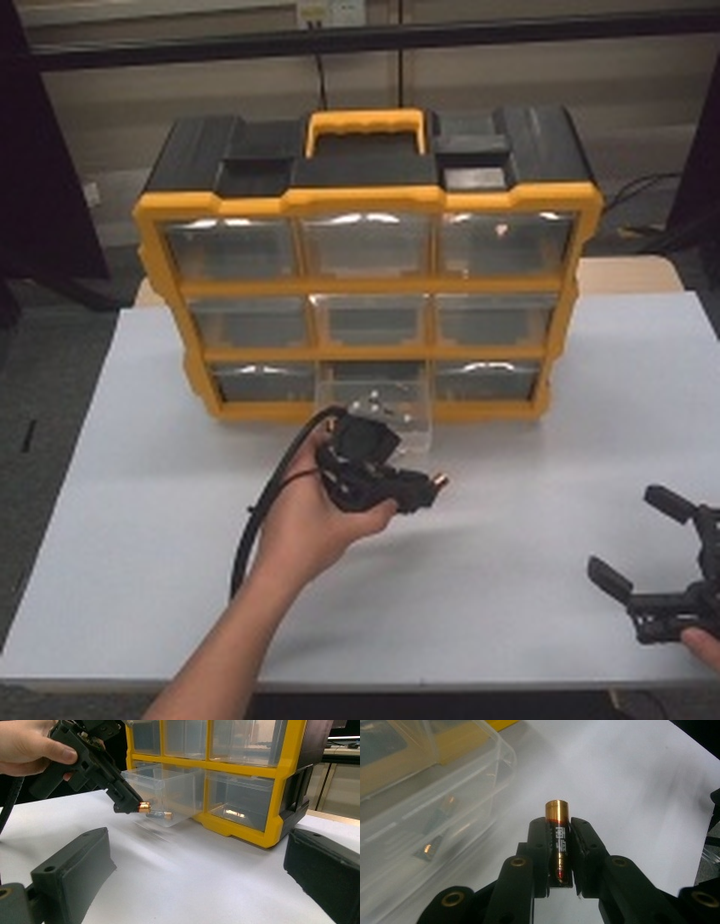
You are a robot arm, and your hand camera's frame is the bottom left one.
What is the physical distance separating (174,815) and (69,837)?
0.20 metres

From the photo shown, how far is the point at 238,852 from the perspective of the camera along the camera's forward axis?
0.27 metres

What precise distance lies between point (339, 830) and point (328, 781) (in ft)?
2.56

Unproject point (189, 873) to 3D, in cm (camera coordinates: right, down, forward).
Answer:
(1.3, 6.6, 23.6)

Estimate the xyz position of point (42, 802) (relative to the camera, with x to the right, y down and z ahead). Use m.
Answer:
(-0.385, -0.053, 0.512)

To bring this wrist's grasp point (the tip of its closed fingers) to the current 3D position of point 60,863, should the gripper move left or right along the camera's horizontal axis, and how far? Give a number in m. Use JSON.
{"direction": "left", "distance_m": 0.048}

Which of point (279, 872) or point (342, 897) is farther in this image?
point (279, 872)

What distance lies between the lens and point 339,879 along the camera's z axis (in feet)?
0.21

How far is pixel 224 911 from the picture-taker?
18.3cm

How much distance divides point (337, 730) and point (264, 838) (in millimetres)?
1332

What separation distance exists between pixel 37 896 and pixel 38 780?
0.26m

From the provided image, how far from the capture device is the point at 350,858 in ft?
0.20

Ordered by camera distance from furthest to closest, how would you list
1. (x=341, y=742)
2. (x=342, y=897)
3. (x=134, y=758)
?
(x=341, y=742), (x=134, y=758), (x=342, y=897)

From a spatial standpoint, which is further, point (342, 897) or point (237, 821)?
point (237, 821)

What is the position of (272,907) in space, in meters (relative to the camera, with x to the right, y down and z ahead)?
(0.095, 0.087, 0.186)

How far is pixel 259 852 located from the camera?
0.896 feet

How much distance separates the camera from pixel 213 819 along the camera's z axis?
12.84 inches

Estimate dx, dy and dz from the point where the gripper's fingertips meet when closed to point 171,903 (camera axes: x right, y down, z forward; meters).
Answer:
(-0.017, 0.079, 0.081)

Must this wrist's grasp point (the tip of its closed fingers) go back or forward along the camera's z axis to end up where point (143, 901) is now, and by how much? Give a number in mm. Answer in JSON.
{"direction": "forward", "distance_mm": 84}

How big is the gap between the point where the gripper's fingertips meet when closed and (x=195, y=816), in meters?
0.24

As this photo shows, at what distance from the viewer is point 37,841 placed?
0.32m

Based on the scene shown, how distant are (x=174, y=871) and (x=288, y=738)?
0.21 meters

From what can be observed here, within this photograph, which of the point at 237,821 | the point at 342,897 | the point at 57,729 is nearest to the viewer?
the point at 342,897

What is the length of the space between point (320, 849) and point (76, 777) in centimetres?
25.5

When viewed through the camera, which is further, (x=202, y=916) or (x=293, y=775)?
(x=293, y=775)

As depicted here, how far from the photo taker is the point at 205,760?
12.33 inches

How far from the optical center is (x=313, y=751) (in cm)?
25.4
